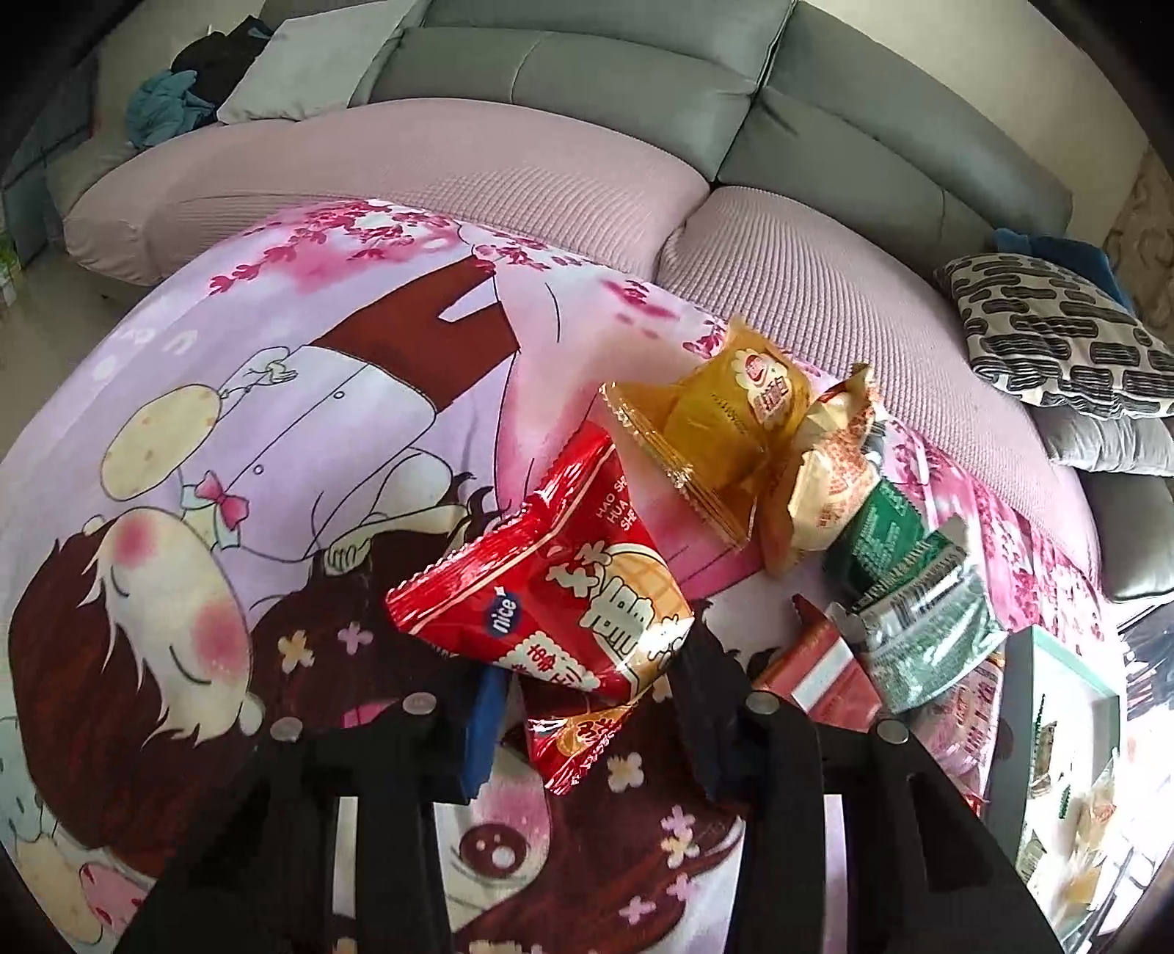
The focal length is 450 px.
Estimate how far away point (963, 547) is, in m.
0.122
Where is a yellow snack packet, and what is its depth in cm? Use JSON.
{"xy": [715, 428], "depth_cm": 15.6}
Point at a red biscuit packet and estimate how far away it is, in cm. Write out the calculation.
Location: (569, 594)
Endpoints: (499, 526), (643, 691)
Apparent size = √((643 − 499)² + (691 − 526)²) = 219 px
True size ≈ 4.7 cm
Distance from the camera = focal length × true size / apparent size = 450 × 4.7 / 219 = 9.7 cm
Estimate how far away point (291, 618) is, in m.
0.118
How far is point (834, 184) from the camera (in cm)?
55.2
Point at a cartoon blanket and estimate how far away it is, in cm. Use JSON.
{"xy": [323, 405], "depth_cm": 15.2}
